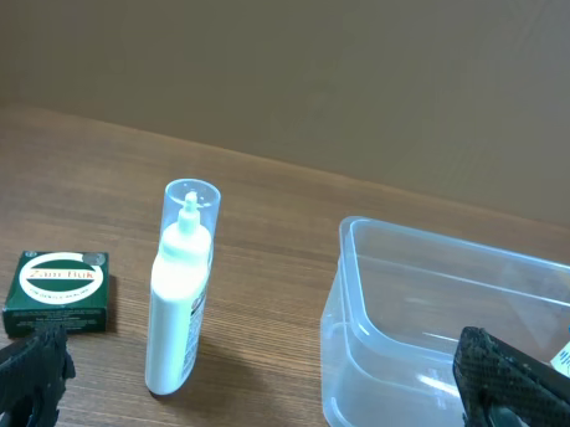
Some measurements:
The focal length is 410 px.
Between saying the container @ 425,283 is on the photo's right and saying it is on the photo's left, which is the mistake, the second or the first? The second.
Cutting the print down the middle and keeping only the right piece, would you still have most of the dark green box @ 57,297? No.
